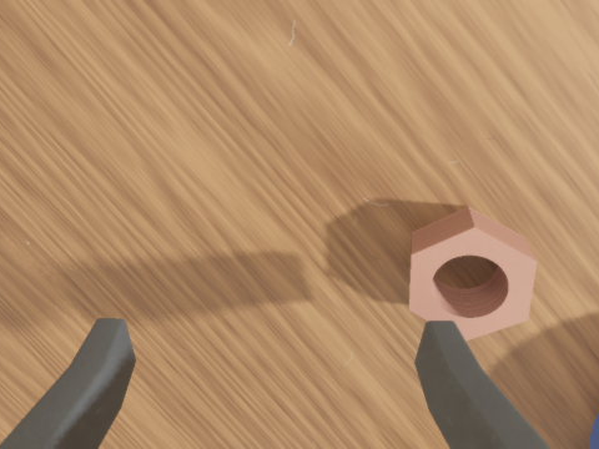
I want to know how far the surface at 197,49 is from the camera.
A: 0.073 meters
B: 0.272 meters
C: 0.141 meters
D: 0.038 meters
C: 0.141 meters

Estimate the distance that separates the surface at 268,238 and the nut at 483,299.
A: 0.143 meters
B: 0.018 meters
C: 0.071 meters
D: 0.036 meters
C: 0.071 meters

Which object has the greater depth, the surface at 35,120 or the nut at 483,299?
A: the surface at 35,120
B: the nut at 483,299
A: the surface at 35,120

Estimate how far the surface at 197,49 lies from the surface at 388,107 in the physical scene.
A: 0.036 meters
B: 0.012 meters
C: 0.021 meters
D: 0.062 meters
D: 0.062 meters

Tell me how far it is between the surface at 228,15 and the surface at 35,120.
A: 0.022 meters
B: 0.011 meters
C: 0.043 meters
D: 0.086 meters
D: 0.086 meters

